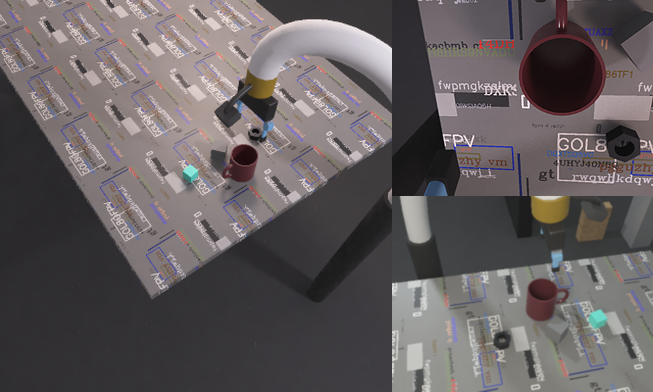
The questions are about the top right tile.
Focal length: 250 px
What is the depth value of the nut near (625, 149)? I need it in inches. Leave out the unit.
13.1
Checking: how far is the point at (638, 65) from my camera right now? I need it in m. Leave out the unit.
0.247
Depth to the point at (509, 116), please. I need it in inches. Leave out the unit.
13.6
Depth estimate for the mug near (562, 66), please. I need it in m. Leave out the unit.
0.301
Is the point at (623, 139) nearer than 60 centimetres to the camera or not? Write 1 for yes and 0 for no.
1
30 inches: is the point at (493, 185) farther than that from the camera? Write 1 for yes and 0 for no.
0
